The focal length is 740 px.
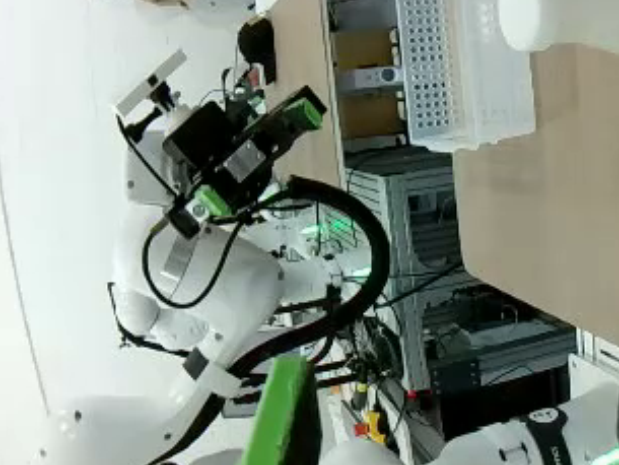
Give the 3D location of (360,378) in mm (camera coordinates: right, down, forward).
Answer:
(144, 435, 2172)

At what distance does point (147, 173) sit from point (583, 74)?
1.327 feet

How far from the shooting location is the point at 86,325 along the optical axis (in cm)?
395.4

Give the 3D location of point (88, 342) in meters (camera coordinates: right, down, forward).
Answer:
(-1.234, 0.603, 3.962)

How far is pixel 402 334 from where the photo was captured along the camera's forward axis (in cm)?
189.1

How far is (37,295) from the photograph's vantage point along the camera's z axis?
12.692 feet

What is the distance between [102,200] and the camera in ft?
12.83

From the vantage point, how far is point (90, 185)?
3885 mm

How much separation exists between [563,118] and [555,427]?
0.38 m

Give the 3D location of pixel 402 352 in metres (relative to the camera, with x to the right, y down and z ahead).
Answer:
(0.238, 0.313, 1.904)

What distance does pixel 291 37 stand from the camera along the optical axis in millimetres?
2039

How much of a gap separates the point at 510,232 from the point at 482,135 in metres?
0.17

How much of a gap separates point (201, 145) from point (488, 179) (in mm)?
414

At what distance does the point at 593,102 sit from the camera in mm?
622

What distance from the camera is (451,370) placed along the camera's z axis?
1996 millimetres

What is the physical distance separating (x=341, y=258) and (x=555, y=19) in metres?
1.60

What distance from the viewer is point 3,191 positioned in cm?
376.4

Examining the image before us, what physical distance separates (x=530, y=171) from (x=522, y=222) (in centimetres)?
6.8
